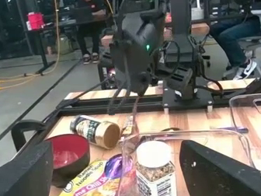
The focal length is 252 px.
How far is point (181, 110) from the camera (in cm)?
66.7
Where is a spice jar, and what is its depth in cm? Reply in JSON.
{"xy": [157, 179], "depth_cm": 33.5}
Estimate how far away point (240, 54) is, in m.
2.60
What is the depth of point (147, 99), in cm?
73.5
